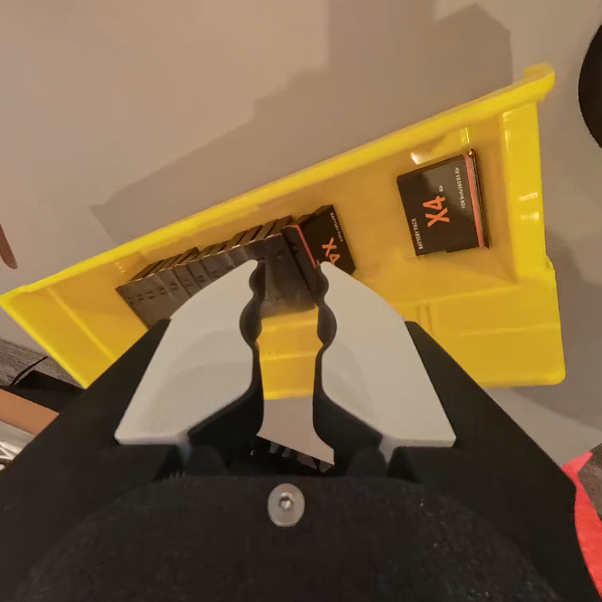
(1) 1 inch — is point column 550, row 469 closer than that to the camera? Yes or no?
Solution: No.
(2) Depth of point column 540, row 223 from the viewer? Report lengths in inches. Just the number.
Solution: 5.5
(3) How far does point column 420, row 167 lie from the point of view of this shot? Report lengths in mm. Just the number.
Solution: 181
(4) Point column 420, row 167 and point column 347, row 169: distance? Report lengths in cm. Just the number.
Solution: 10.6
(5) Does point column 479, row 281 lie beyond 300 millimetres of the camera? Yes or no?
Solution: No.
